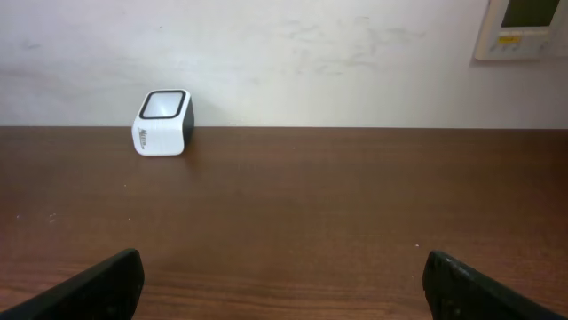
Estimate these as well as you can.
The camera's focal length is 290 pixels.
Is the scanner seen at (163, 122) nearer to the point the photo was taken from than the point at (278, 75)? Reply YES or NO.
YES
